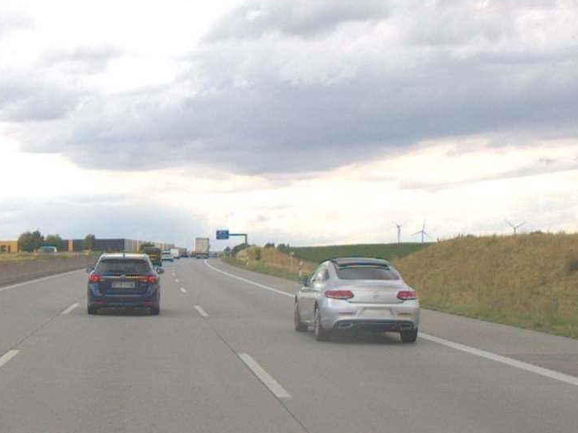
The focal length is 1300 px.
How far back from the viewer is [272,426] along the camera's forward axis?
11541mm

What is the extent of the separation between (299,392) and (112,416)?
116 inches

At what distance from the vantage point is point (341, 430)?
11381mm

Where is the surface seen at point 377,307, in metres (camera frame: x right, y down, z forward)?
(1.41, 1.40, 21.11)

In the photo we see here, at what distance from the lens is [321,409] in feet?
42.4

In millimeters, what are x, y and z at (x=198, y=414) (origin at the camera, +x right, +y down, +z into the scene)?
(-862, 1795, 12249)

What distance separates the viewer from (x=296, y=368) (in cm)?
1759

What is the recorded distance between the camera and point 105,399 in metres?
13.4

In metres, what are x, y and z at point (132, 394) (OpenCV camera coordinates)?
(-1.70, 1.84, 14.02)

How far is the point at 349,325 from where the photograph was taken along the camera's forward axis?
21.2 metres

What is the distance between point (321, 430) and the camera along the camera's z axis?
1138 centimetres

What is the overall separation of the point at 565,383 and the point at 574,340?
852 cm

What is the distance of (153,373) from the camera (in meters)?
16.4

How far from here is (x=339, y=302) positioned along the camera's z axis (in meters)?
21.4
